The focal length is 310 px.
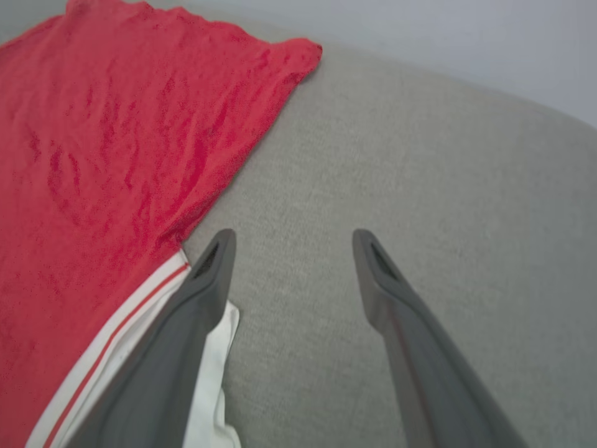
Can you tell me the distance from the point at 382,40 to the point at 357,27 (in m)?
0.044

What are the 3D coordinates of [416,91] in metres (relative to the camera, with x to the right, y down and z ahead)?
(0.111, -0.125, 0.285)

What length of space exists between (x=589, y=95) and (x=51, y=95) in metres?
0.702

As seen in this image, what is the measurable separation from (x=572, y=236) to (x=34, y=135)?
1.466 feet

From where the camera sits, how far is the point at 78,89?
267 mm

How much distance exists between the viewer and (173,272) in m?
0.199

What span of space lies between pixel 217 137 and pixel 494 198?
0.229 meters

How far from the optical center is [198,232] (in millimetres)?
214

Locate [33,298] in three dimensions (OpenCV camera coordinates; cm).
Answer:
(-17.7, 5.0, 19.3)

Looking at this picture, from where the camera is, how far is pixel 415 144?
25.6 centimetres

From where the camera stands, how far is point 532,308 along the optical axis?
206mm

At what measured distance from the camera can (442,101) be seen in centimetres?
28.2

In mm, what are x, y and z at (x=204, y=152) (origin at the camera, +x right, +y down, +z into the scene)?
(-77, -58, 244)

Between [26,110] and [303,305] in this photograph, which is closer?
[303,305]

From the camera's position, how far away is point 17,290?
19.4 centimetres

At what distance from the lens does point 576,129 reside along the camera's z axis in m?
0.289

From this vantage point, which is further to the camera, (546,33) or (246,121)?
(546,33)

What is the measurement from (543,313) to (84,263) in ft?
1.038

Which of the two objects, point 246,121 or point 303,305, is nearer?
point 303,305

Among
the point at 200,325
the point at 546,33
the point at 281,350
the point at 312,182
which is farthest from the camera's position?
the point at 546,33

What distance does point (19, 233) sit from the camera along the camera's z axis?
0.209m

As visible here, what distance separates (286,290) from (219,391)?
0.072 meters

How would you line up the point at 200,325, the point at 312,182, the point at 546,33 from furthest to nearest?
the point at 546,33, the point at 312,182, the point at 200,325
